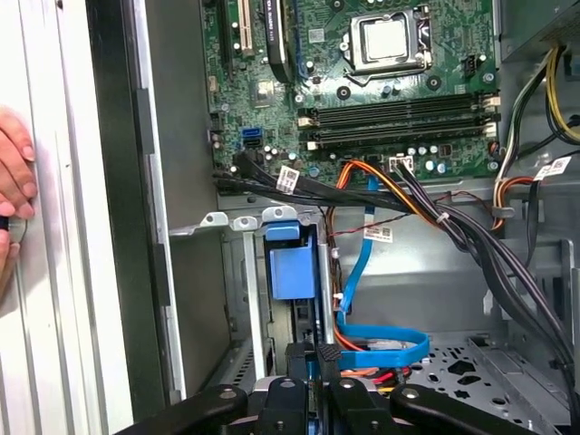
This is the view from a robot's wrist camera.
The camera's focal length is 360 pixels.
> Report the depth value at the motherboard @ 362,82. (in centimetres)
30.7 cm.
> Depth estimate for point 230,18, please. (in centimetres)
31.1 cm.
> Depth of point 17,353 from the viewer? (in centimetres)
39.0 cm.
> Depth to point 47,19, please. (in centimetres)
36.3 cm.
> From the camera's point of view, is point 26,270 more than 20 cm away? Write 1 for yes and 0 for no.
1
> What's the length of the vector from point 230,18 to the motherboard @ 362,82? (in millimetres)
128 mm.
